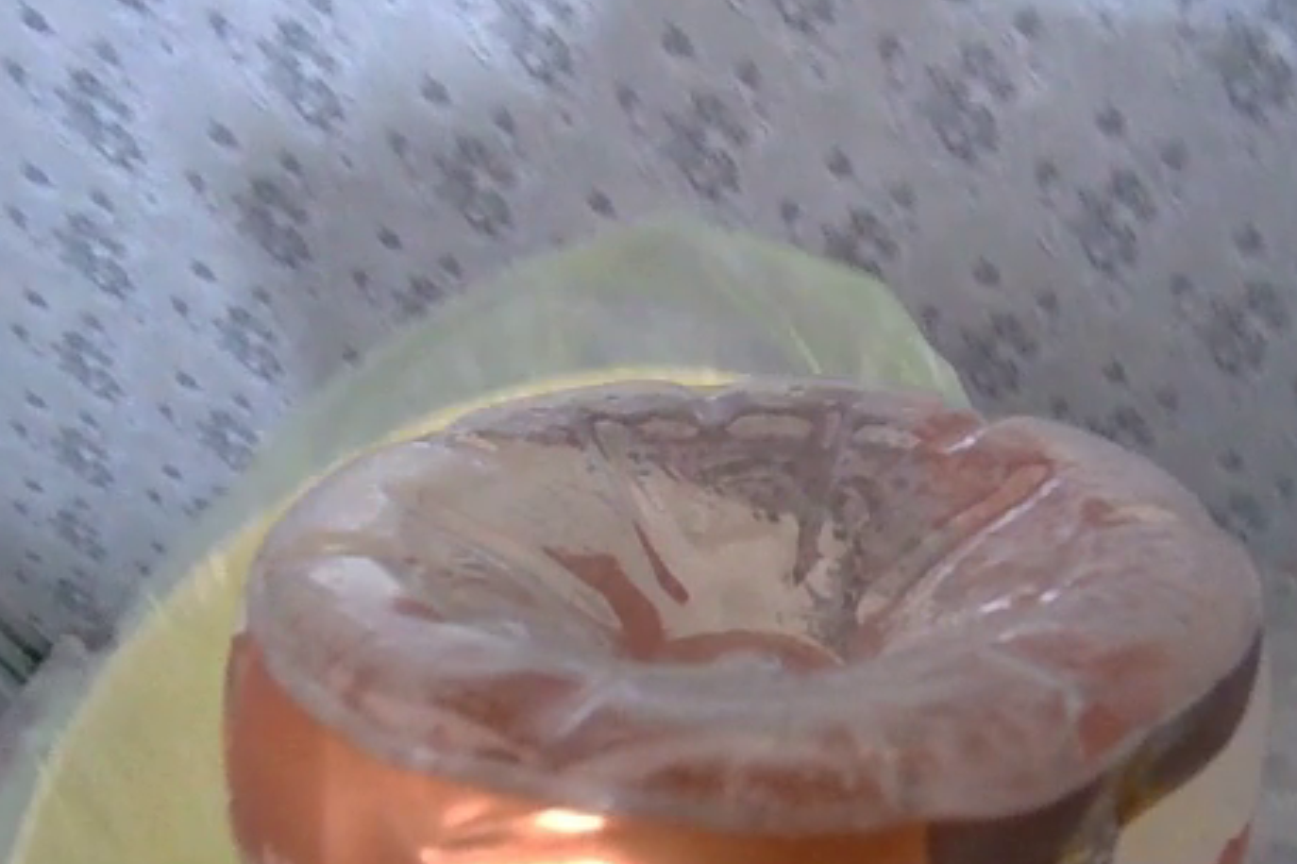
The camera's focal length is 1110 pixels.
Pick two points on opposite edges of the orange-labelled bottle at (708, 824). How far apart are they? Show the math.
Actual size ~ 5.4 cm
Endpoints: (233, 824), (1250, 824)
Size in the image = 1250 - 233 = 1017 px
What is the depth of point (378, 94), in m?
0.499
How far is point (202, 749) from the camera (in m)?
0.351
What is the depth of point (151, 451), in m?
0.698
